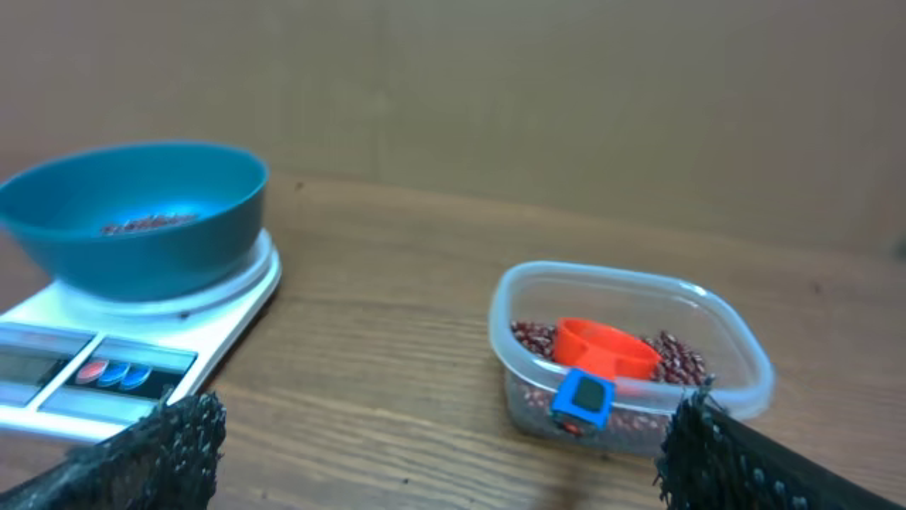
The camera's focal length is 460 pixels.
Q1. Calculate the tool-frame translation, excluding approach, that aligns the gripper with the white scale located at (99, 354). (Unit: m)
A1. 0.226 meters left and 0.110 meters down

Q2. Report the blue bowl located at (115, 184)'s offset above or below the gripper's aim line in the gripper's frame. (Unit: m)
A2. 0.035 meters down

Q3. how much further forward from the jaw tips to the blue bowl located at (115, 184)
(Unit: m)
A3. ~0.295 meters

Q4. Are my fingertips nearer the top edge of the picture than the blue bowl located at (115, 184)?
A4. No

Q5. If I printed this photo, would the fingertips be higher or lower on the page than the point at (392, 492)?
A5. Higher

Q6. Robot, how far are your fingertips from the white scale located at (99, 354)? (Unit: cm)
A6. ~30.0 centimeters

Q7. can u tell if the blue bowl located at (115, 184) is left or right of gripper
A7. Left

